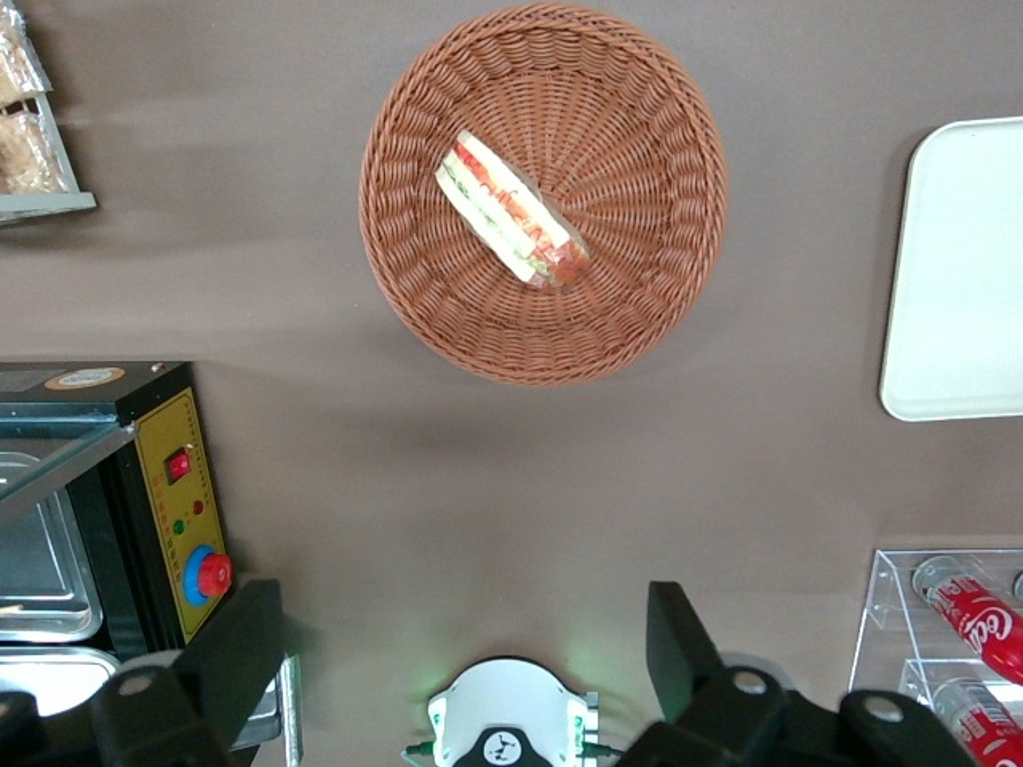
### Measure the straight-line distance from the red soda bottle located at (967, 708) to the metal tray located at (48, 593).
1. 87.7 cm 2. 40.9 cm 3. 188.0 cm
1

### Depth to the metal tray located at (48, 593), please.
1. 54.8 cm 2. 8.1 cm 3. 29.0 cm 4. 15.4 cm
1

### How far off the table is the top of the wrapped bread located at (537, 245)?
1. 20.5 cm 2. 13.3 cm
2

